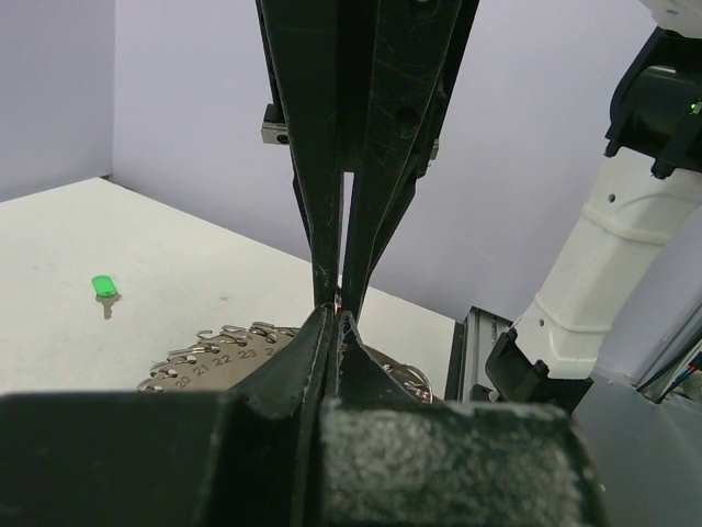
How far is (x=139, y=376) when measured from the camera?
1.440 ft

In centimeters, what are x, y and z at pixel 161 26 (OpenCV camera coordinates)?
(-30.7, -39.7, 70.1)

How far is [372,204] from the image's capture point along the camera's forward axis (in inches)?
5.73

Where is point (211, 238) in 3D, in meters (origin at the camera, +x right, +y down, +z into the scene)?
(-0.229, -0.049, 0.718)

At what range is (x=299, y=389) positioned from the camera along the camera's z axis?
80mm

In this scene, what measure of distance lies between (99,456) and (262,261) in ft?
2.228

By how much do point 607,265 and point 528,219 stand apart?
34.1cm

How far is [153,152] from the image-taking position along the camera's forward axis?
799mm

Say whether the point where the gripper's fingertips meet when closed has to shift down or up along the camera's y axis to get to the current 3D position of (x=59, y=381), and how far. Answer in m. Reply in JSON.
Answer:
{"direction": "down", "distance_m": 0.091}

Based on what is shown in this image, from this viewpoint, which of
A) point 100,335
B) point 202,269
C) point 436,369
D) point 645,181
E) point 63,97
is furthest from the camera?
point 63,97

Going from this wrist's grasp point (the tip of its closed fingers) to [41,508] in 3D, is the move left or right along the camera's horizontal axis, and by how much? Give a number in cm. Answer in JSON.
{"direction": "left", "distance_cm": 1.6}

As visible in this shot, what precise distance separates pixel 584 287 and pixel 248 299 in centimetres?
41.6

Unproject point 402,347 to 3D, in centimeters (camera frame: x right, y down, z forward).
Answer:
(7.4, 11.0, 60.3)

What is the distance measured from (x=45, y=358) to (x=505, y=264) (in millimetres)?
628

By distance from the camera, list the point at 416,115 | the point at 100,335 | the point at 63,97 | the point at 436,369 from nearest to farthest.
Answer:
the point at 416,115
the point at 100,335
the point at 436,369
the point at 63,97

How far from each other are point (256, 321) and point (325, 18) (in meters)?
0.473

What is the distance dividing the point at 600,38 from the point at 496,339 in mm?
443

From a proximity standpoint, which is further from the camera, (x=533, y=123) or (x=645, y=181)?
(x=533, y=123)

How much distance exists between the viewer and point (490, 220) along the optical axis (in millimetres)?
678

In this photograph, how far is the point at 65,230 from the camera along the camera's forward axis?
0.623 m

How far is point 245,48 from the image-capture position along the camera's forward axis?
2.225 feet

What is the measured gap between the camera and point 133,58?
0.737 meters

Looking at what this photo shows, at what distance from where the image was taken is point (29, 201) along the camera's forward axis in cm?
66.3

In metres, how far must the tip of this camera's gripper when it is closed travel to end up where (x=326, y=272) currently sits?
0.016

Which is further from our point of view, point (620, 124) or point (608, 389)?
point (608, 389)

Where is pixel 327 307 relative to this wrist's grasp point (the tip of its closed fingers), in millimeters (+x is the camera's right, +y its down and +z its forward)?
(-3, -3, 4)
